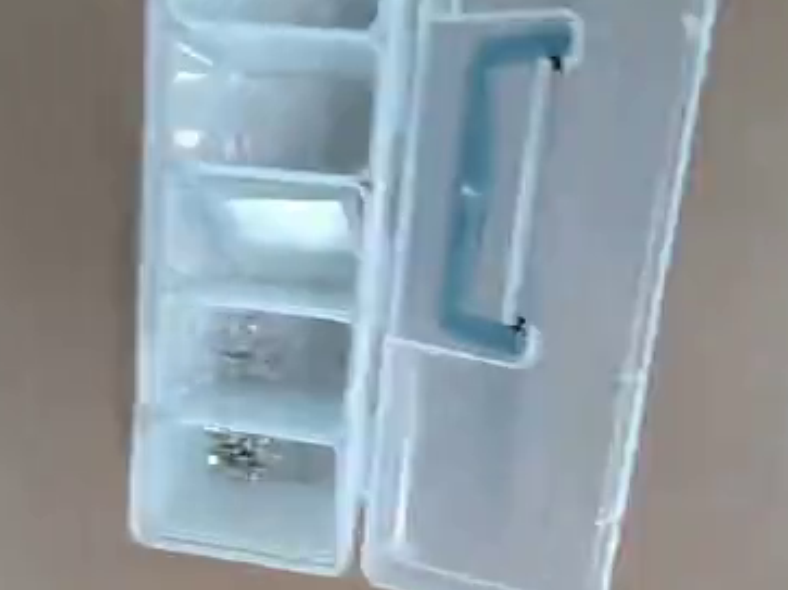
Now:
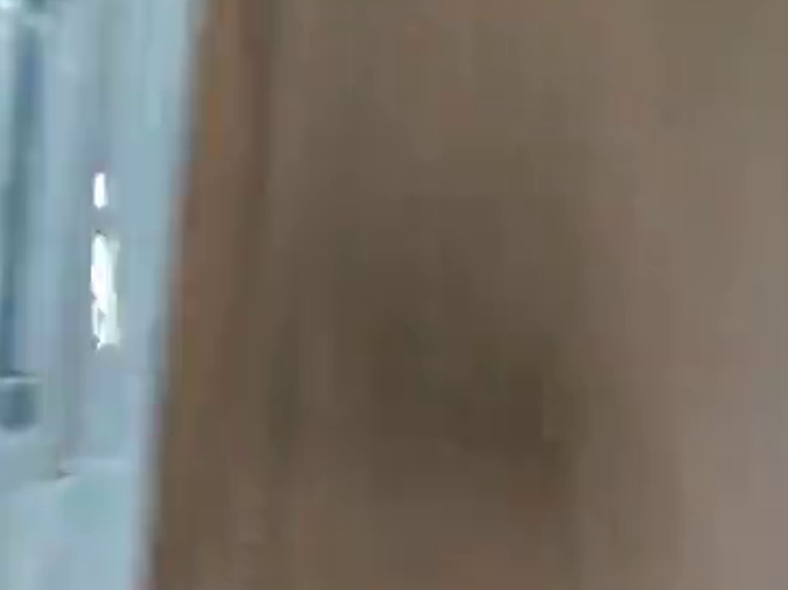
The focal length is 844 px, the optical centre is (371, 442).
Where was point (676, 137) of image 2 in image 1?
out of view
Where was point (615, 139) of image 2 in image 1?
out of view
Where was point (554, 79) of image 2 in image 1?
out of view
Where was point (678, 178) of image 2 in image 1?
out of view
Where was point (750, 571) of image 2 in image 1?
out of view
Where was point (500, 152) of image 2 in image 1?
[748, 151]
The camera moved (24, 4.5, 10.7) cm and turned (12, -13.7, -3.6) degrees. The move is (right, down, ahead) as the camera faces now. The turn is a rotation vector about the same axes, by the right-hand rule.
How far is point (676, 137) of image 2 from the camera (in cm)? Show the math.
In image 1: out of view, so can't triangulate
Estimated depth ≈ 23.7 cm
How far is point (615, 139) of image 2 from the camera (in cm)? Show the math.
In image 1: out of view, so can't triangulate
Estimated depth ≈ 24.4 cm
